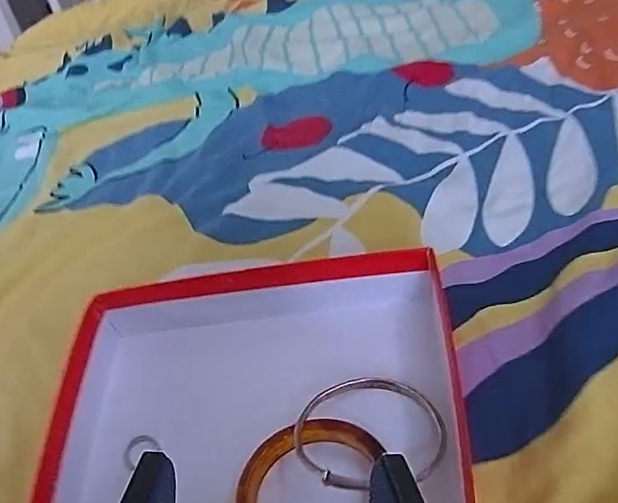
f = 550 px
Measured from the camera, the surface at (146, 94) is 61.1 cm away.
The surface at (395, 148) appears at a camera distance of 40.4 cm.
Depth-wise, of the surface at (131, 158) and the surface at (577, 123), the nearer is the surface at (577, 123).
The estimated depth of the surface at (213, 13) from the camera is 80.8 cm.
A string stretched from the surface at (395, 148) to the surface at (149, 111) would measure 29.8 cm.
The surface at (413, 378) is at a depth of 27.1 cm.
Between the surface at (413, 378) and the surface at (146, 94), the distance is 48.6 cm.
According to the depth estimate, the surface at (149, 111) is 57.1 cm from the camera.
